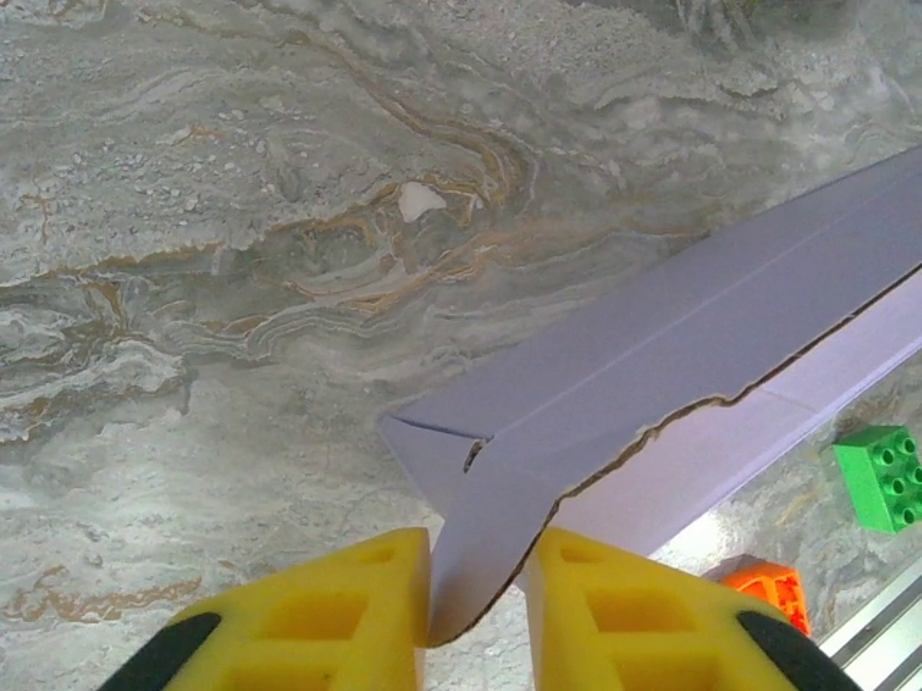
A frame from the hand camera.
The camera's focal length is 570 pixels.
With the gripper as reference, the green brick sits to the right.
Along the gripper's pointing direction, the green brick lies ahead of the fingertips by 17 cm.
